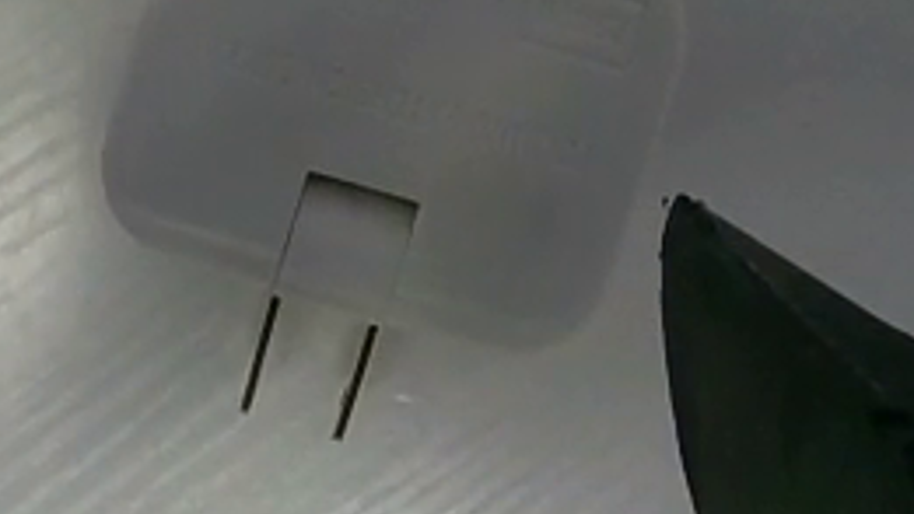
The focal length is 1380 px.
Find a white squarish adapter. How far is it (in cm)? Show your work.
Position in the image: (390, 82)
Endpoints: (133, 63), (622, 235)
Span in the image = √((622 − 133)² + (235 − 63)²) = 518 px
Physical span ≈ 6.7 cm
Depth = focal length × physical span / span in the image = 1380 × 6.7 / 518 = 17.8 cm
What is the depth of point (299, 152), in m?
0.177
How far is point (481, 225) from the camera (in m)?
0.178
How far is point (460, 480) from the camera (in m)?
0.188
